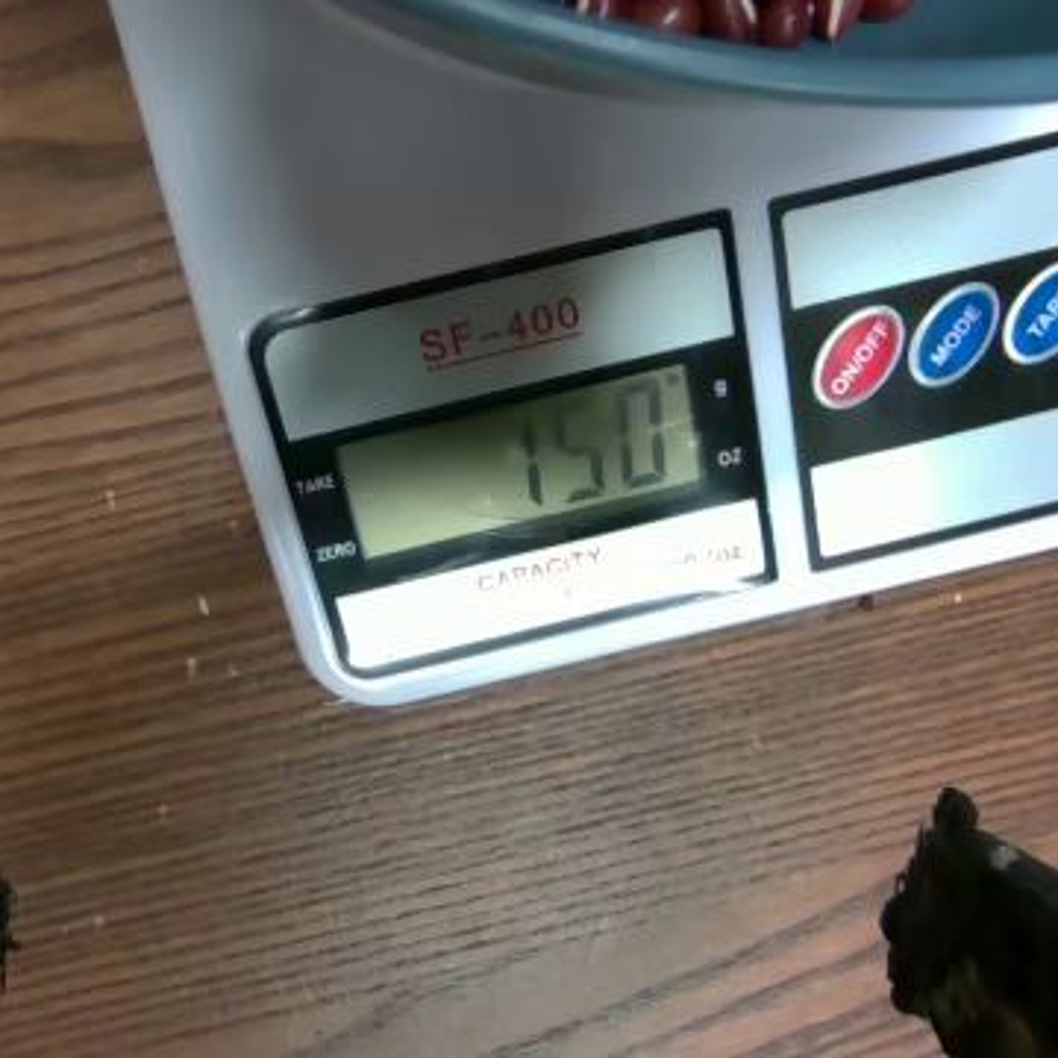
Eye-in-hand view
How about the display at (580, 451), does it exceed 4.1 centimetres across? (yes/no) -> no
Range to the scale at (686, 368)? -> 13.7 centimetres
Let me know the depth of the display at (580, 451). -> 14.0 centimetres
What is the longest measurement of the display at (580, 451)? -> 5.1 centimetres
